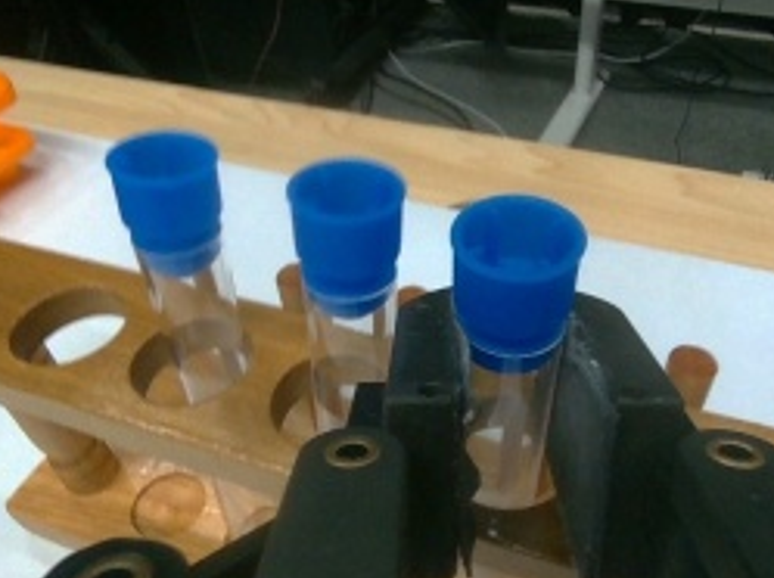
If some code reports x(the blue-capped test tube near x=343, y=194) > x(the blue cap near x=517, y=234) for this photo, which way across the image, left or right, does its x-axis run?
left

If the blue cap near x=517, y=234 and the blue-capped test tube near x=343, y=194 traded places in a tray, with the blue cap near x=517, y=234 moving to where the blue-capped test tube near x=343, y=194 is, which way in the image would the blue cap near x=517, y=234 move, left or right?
left

